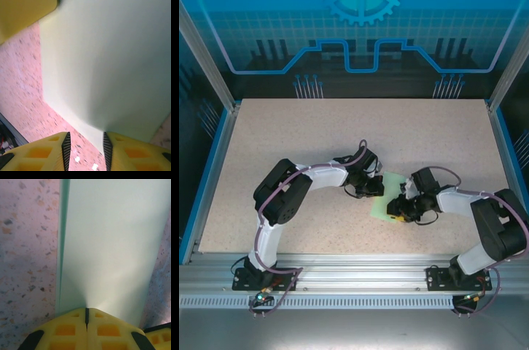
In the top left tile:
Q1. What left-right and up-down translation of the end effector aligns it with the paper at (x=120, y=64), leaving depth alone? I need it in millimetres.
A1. Translate 15 mm to the right and 53 mm up.

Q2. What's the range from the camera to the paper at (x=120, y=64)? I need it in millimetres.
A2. Depth: 65 mm.

